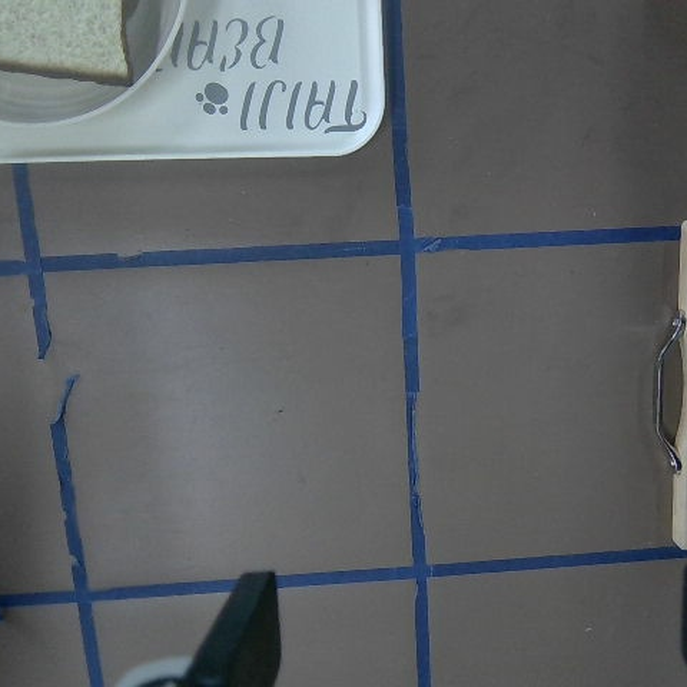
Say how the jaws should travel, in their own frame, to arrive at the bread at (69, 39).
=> Left by 21.2cm, up by 20.3cm and forward by 23.3cm.
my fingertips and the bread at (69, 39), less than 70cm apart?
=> Yes.
